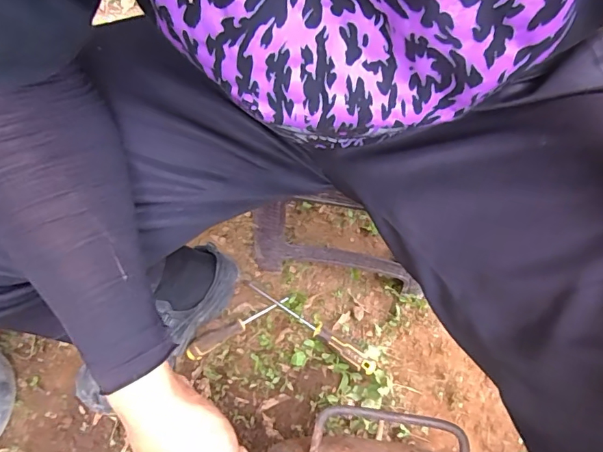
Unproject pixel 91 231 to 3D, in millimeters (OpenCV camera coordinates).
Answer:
(-140, 4, 300)

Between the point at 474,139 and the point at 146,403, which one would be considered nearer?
the point at 146,403

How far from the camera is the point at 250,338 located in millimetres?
731

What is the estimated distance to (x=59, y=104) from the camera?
0.301m

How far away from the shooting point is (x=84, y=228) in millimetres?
297

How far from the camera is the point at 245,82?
270 mm

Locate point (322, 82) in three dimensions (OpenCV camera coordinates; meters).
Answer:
(0.013, -0.087, 0.276)

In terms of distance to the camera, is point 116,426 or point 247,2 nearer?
point 247,2

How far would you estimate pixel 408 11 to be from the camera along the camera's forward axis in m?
0.236

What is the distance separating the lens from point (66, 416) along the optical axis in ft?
2.221

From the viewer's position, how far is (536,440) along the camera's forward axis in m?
0.364

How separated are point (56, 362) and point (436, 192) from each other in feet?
2.158

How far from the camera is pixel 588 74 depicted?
34.6cm

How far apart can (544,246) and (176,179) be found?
29.5cm

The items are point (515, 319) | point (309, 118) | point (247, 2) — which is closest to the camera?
point (247, 2)

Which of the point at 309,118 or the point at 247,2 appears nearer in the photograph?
the point at 247,2

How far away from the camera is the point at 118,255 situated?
0.314m

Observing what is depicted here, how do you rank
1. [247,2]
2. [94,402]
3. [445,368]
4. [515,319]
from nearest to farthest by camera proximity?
1. [247,2]
2. [515,319]
3. [94,402]
4. [445,368]

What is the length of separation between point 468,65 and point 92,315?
0.273 metres

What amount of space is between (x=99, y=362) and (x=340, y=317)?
500 mm

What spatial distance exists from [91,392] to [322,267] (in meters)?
0.404

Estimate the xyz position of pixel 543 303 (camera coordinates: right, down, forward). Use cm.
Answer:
(16.3, 5.2, 30.7)

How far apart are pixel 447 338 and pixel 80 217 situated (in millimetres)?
617
